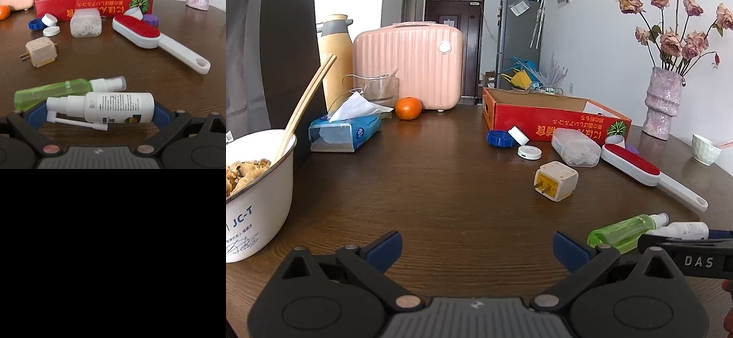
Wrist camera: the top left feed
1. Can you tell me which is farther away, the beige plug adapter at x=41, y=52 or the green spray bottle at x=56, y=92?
The beige plug adapter.
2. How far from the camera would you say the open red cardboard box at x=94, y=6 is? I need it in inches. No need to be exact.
16 in.
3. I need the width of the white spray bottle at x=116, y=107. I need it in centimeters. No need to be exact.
3 cm.
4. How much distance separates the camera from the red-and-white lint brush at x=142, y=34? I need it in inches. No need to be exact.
11 in.
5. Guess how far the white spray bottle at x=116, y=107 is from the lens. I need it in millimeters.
121 mm.
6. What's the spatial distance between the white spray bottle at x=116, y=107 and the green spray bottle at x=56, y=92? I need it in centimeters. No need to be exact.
8 cm.
